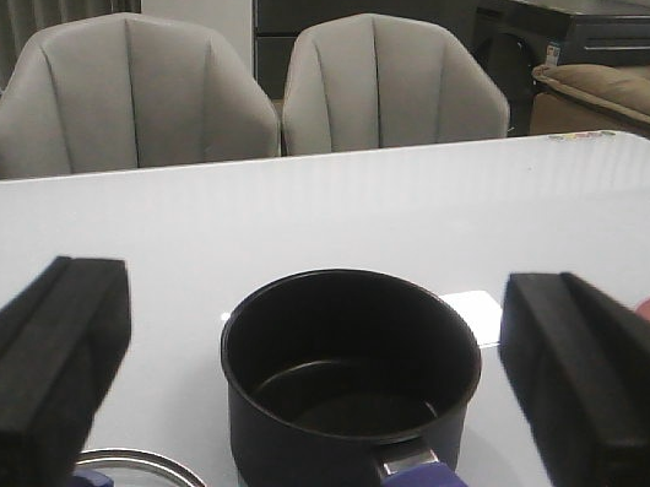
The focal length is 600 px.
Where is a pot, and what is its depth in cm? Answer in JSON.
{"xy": [352, 364], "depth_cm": 49.1}
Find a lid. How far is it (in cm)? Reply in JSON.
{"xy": [131, 466], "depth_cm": 40.2}
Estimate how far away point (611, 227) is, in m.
0.760
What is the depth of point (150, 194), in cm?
80.3
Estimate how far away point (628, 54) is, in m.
2.061
